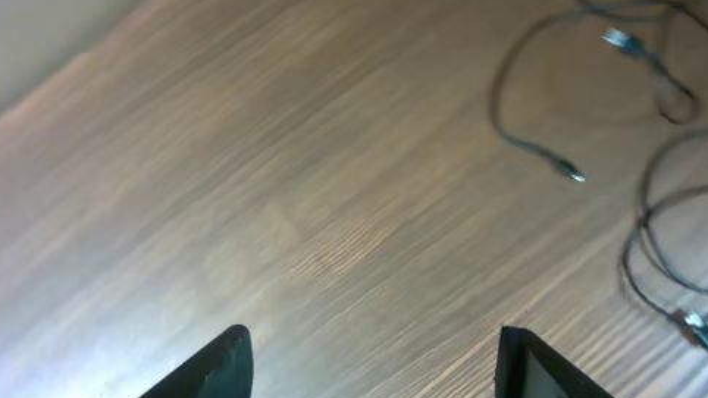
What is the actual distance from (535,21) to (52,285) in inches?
21.65

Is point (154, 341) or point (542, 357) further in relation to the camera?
point (154, 341)

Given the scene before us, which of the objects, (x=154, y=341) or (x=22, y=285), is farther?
(x=22, y=285)

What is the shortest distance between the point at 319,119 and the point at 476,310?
23.4 centimetres

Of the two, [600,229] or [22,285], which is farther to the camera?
[22,285]

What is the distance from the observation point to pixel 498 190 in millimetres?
429

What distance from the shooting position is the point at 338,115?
47.3cm

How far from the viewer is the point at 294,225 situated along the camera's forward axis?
460mm

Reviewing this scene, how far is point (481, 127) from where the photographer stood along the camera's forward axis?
17.43 inches

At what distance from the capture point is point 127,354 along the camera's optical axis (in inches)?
18.42

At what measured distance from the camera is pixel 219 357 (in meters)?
0.079

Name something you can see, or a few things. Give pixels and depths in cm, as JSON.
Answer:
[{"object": "small plug", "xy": [573, 176], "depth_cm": 41.7}, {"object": "doubled coil", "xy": [645, 216], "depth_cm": 40.0}]

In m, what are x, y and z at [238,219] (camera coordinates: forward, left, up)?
(0.472, 0.111, -0.019)

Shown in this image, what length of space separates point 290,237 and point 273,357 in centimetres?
10.9

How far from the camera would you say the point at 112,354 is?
47.1cm

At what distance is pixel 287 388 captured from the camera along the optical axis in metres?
0.433

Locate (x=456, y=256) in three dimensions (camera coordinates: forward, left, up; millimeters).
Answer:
(425, -92, -51)

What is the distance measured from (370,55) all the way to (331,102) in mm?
63
